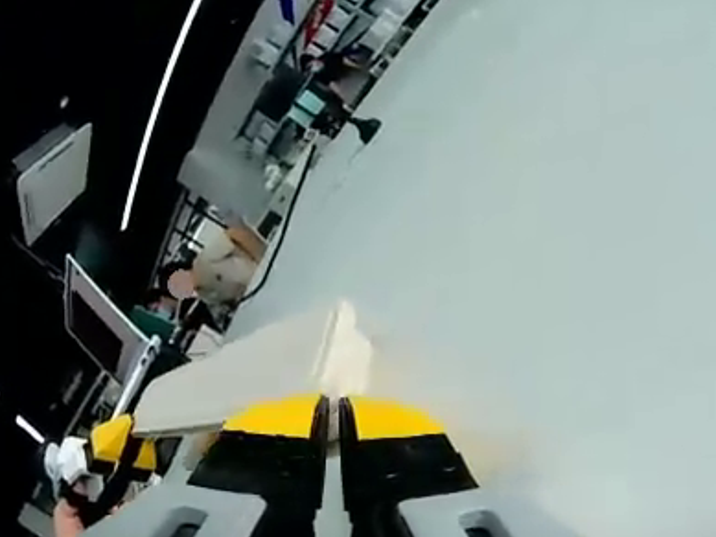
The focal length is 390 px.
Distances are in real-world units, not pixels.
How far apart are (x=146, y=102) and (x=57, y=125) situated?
1.35 m

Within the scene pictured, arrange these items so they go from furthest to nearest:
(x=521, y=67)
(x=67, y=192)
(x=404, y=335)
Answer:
(x=67, y=192) → (x=521, y=67) → (x=404, y=335)

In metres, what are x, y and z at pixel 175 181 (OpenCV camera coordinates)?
(-2.906, -1.342, 5.584)

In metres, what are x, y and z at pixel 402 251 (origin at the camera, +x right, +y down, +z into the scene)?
(0.024, -0.009, 0.209)

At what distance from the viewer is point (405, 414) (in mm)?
98

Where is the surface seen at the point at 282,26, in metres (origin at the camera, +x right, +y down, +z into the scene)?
(-0.980, -3.184, 4.337)

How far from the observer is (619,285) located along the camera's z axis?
7.7cm

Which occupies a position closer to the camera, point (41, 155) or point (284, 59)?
point (41, 155)

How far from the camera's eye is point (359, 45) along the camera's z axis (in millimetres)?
4109

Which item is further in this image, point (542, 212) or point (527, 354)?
point (542, 212)

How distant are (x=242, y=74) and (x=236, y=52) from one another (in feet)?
1.16

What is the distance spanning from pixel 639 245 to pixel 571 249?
0.077 feet

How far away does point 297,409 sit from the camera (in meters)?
0.10

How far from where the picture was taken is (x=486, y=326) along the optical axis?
4.52 inches

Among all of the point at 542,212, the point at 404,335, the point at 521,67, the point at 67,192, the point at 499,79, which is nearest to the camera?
the point at 542,212

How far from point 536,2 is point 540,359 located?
0.830 feet

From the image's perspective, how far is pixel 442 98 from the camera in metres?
0.30

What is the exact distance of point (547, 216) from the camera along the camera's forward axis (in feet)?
0.37

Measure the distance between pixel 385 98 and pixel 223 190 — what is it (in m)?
5.49

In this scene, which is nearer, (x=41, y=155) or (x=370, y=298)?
(x=370, y=298)

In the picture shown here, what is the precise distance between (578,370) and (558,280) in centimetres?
2.9

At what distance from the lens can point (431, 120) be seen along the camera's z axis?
294mm

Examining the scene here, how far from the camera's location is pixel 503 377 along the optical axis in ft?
0.32
